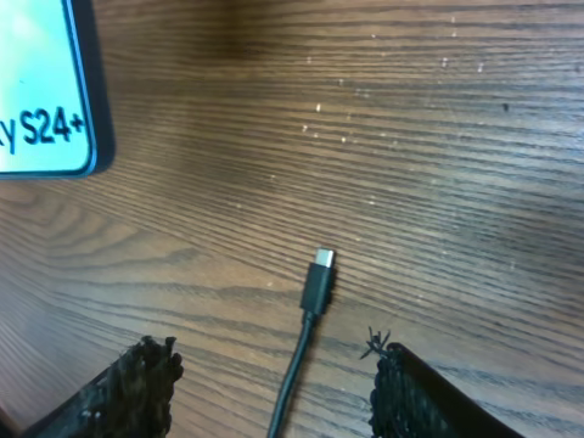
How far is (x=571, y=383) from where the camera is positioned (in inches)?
4.98

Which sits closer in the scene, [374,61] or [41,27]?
[41,27]

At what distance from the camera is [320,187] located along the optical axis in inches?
6.84

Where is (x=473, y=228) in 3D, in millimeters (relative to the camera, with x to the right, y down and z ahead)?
(64, 3, 142)

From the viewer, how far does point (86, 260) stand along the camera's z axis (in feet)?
0.881

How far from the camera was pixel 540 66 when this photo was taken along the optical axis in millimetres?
132

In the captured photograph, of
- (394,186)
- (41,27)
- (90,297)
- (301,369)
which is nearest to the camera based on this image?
(41,27)

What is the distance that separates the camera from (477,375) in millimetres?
140

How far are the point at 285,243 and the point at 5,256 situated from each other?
29.3 cm

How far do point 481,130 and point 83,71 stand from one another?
127 millimetres

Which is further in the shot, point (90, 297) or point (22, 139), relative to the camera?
point (90, 297)

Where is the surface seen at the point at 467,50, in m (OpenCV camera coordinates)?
(0.063, -0.061, 0.143)

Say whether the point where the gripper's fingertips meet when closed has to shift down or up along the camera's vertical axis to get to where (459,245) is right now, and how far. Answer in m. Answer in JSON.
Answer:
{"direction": "up", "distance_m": 0.025}

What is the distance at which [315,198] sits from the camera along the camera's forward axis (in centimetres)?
17.5

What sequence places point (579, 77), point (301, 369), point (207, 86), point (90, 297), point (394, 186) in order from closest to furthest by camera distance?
1. point (579, 77)
2. point (394, 186)
3. point (301, 369)
4. point (207, 86)
5. point (90, 297)

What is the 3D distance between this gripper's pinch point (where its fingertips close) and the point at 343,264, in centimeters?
7.8

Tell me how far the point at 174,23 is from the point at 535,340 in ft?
0.762

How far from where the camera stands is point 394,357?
0.085 metres

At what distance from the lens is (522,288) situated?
134mm

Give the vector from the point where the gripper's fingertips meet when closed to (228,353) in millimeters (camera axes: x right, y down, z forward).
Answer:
(-29, 34, 105)

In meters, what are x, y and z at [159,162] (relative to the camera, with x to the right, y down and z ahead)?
(-0.078, -0.033, 0.230)

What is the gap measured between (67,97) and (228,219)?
0.362ft

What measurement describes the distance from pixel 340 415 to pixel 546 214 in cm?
11.1

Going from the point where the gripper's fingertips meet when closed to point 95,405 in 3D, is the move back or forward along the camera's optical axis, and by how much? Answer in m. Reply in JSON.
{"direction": "back", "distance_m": 0.035}

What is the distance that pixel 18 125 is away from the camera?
0.108 metres

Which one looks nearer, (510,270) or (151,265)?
(510,270)

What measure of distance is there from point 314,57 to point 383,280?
3.99 inches
